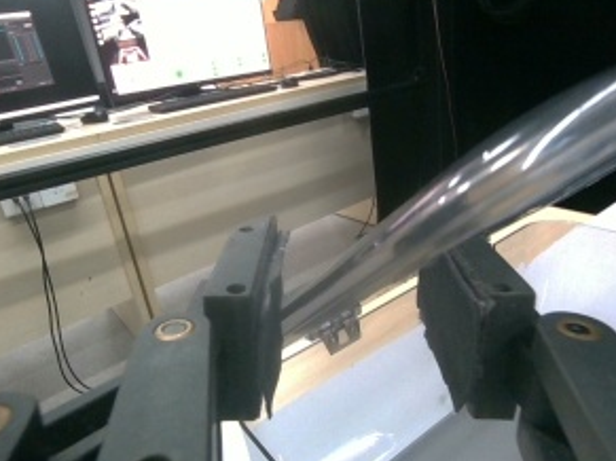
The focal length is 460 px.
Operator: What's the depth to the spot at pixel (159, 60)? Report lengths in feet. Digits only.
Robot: 5.0
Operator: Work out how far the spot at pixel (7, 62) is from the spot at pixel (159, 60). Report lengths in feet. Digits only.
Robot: 1.4
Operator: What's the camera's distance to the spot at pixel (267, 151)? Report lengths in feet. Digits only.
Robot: 5.0
